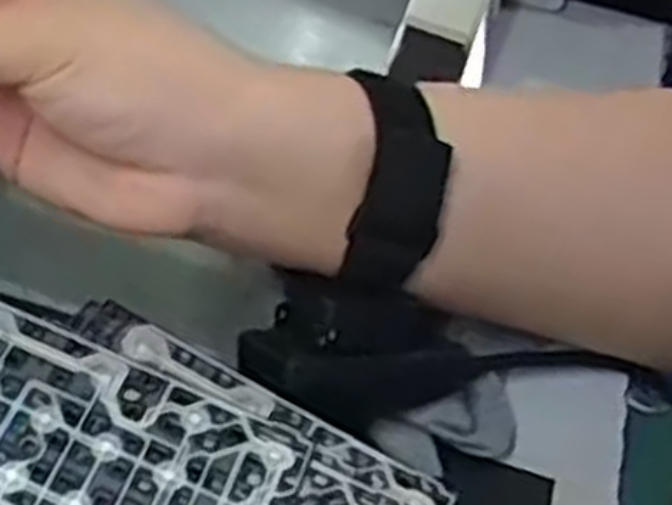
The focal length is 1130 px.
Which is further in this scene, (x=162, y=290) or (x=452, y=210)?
(x=162, y=290)

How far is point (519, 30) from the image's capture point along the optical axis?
0.58 metres

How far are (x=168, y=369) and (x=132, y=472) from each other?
0.121ft

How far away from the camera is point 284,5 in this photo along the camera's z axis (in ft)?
1.84

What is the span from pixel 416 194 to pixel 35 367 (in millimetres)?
125

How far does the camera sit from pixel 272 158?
0.33 metres

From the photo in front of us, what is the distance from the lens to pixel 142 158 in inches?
12.67

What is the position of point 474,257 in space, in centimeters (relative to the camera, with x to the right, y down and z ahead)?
(4.4, 0.1, 37.2)

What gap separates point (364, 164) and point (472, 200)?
4.3 centimetres

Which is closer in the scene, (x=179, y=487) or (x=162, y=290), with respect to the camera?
(x=179, y=487)

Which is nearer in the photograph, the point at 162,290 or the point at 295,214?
the point at 295,214

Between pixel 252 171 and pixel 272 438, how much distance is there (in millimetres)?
77

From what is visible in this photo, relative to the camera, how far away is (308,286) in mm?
367

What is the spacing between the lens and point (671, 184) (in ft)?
1.27

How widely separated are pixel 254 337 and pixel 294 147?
6.8 centimetres

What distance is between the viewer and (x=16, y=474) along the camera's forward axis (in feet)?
1.00

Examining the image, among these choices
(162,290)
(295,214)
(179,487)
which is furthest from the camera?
(162,290)

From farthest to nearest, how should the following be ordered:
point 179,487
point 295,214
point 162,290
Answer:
point 162,290, point 295,214, point 179,487

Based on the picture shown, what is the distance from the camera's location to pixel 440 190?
13.85 inches

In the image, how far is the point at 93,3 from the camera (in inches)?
12.40

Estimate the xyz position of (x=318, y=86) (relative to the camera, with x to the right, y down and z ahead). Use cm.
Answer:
(-0.5, -5.1, 34.5)

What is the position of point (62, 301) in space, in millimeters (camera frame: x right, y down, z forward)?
(-99, 18, 403)

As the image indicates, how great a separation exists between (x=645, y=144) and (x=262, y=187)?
0.452ft
